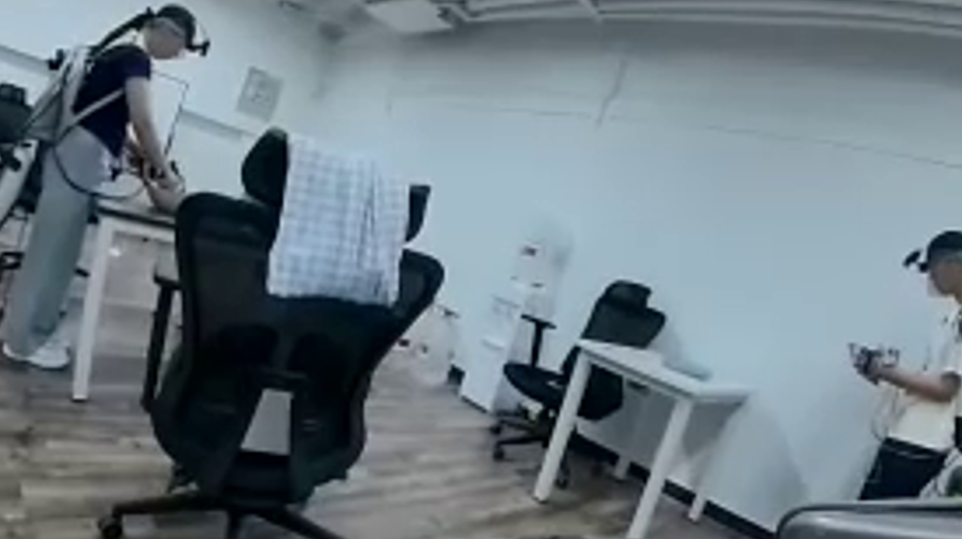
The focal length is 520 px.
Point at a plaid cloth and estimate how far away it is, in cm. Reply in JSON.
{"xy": [341, 239], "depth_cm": 76.2}
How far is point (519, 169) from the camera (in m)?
3.772
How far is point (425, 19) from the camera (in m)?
4.380
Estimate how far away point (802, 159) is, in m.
2.639
